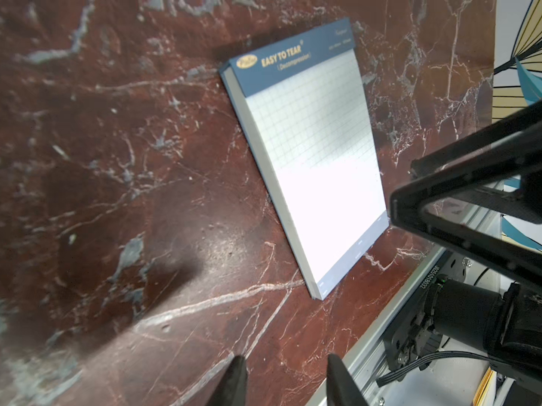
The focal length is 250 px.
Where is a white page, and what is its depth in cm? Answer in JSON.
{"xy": [309, 112], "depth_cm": 14.7}
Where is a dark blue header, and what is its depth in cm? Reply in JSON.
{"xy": [262, 67], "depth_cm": 12.2}
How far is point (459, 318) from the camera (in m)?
0.276
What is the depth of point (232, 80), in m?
0.118
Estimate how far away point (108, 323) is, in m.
0.110
